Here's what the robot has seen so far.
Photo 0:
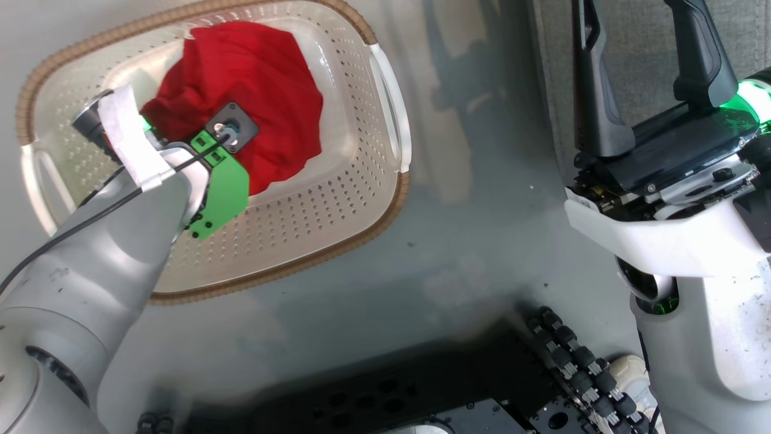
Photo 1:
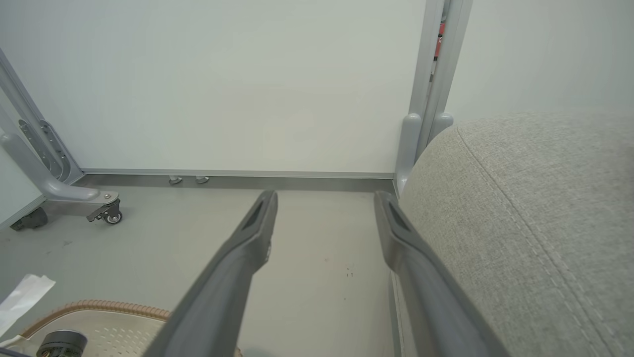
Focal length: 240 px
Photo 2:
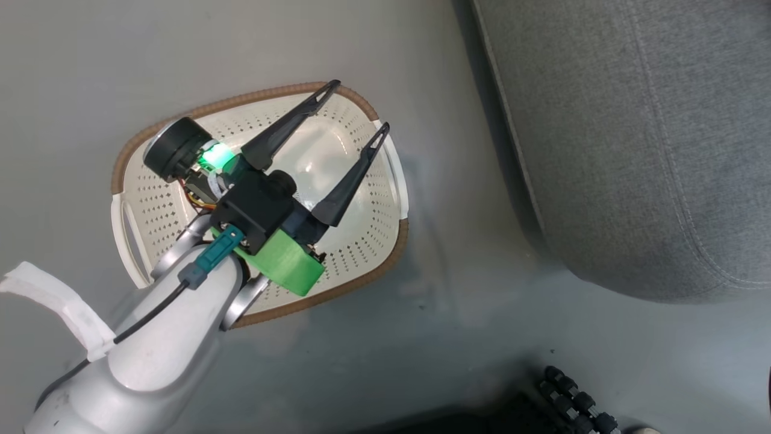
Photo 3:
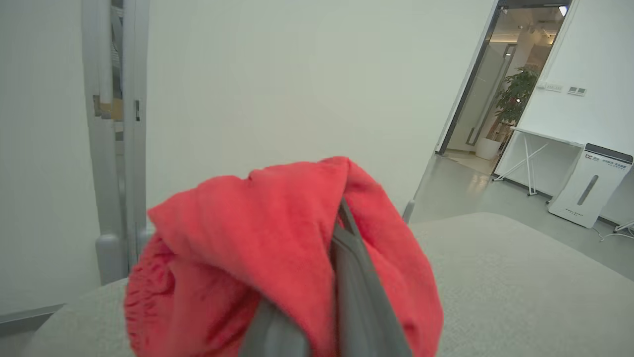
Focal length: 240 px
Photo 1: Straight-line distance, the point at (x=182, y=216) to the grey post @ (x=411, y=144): 60 cm.
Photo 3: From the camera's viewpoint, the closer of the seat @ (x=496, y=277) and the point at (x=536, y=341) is the point at (x=536, y=341).
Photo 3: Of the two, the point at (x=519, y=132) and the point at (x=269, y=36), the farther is the point at (x=519, y=132).
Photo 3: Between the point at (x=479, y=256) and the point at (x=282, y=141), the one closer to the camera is the point at (x=479, y=256).
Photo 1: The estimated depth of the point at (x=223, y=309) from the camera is 6 cm.
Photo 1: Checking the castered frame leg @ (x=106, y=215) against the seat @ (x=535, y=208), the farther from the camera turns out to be the castered frame leg.
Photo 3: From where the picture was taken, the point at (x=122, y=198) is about 46 cm away.
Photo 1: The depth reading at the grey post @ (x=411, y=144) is 56 cm.
